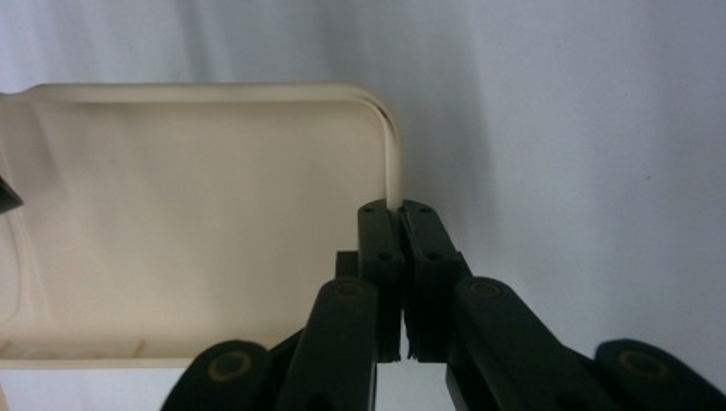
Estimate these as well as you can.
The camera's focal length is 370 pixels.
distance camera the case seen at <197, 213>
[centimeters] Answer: 13 cm.
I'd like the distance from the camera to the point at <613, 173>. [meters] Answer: 0.12 m.
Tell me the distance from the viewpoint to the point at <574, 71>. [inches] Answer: 5 in.
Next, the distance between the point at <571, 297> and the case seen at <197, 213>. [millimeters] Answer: 138 mm.
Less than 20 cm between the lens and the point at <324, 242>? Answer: Yes.
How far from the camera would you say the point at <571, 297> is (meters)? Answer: 0.13 m.
